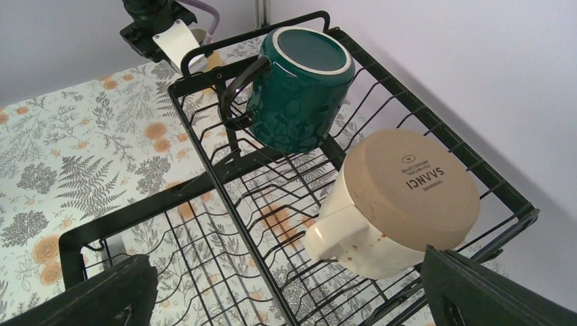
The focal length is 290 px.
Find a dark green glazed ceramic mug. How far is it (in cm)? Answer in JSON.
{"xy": [299, 74], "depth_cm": 22.4}
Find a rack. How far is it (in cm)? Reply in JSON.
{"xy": [271, 185], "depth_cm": 50.0}
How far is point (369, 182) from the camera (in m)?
0.179
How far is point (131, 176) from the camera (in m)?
0.503
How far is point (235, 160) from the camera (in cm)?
43.4
